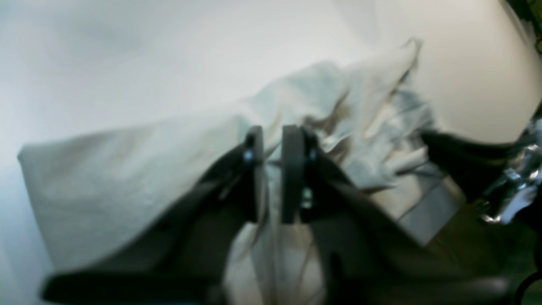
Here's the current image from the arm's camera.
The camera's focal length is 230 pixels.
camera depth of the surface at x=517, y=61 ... 52.0 centimeters
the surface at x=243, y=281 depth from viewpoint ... 16.3 centimeters
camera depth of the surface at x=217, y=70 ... 20.2 centimeters
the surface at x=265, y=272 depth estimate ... 16.9 centimeters
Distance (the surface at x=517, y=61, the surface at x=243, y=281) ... 74.9 centimeters
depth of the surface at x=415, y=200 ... 25.3 centimeters
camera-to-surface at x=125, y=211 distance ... 13.3 centimeters
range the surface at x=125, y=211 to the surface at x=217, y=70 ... 13.3 centimeters
